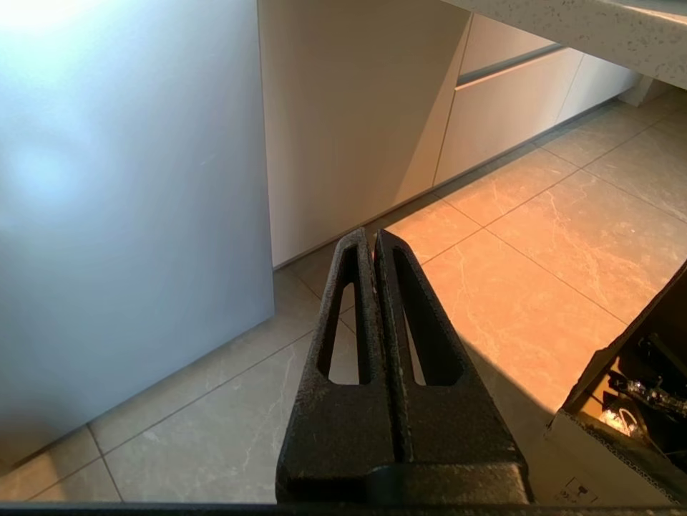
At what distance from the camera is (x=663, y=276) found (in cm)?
134.0

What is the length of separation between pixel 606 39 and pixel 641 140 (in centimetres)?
186.0

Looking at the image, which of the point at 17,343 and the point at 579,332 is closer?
the point at 17,343

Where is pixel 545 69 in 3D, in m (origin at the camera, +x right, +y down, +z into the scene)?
(0.640, -0.599, 1.483)

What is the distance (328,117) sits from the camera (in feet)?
3.226

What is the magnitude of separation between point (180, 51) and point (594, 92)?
5.762 feet

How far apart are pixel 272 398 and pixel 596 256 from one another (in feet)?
3.406

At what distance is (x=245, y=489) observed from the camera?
87.9 cm

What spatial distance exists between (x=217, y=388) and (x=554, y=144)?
1.604m

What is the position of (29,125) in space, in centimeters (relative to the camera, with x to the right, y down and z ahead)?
(-38.5, -16.2, 55.1)

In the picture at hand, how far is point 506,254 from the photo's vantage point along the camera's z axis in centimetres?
138.8

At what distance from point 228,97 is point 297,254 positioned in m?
0.547

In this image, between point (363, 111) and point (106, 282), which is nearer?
point (106, 282)

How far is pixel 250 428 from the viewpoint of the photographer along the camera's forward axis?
38.03 inches

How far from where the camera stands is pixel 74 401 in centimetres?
86.2

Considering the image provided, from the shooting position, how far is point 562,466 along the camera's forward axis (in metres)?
0.728

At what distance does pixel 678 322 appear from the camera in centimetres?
108.3

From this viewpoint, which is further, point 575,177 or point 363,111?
point 575,177

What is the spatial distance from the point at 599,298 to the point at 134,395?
1197mm

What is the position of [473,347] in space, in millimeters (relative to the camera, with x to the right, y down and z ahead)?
(315, 218, 1144)

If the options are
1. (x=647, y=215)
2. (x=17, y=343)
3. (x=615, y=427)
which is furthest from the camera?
(x=647, y=215)

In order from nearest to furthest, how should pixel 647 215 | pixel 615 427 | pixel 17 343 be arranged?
pixel 17 343, pixel 615 427, pixel 647 215

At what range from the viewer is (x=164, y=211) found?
2.464 feet
